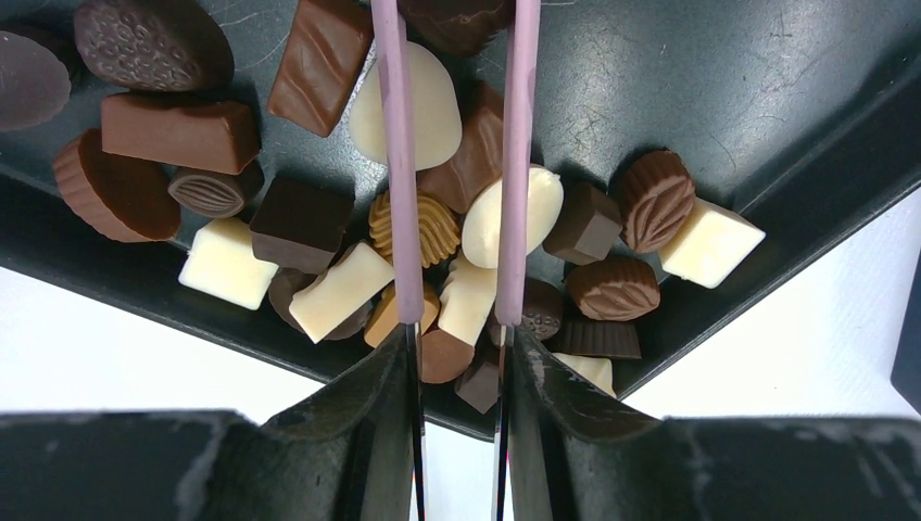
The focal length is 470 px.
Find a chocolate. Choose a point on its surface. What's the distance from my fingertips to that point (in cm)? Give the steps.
Where the fingertips would meet: pixel (461, 320), depth ≈ 14.9 cm
Chocolate: pixel (330, 35), depth ≈ 11.8 cm
Ahead = object depth - fingertip depth = 11.8 - 14.9 = -3.1 cm
Right of the fingertips ≈ -3.3 cm
Down from the fingertips ≈ -7.6 cm
Total distance = sqrt(ahead^2 + right^2 + down^2) = sqrt((-3.1)^2 + (-3.3)^2 + (-7.6)^2) = 8.8 cm
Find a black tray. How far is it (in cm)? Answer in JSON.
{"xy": [762, 86], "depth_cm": 14.6}
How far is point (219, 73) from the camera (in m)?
0.13
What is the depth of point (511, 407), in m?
0.11
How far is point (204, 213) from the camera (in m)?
0.15
